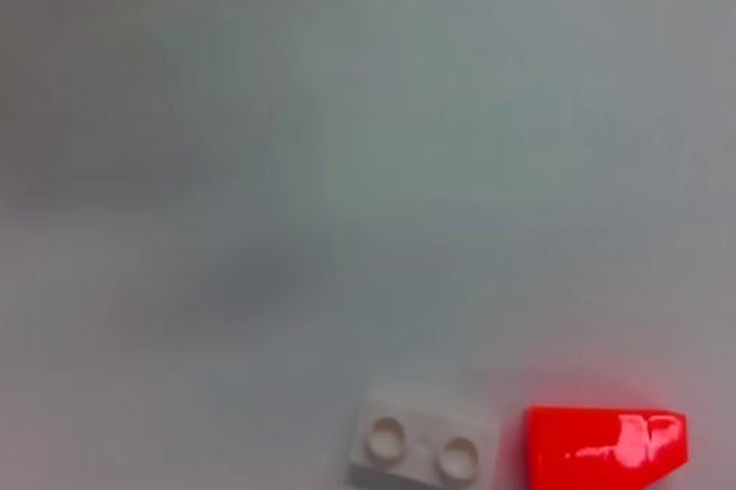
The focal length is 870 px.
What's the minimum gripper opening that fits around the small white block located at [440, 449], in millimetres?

14 millimeters.

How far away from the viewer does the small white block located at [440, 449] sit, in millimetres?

185 millimeters.

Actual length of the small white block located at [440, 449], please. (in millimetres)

30 millimeters.

